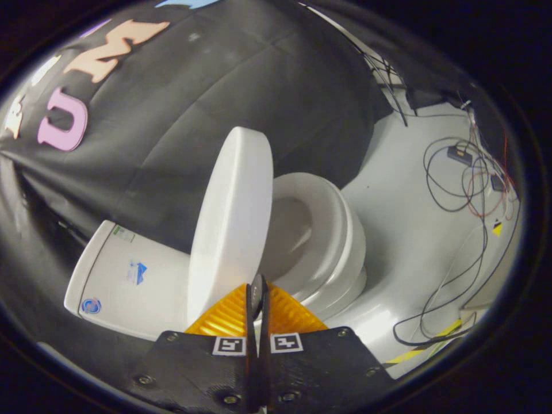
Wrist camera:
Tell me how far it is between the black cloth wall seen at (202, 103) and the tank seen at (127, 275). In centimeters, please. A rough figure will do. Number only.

57

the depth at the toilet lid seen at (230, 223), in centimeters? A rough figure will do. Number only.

12

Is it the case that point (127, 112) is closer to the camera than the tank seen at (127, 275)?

no

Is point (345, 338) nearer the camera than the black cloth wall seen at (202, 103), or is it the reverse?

point (345, 338)

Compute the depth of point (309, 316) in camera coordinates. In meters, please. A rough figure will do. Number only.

0.09

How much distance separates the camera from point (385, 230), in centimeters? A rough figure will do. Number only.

50

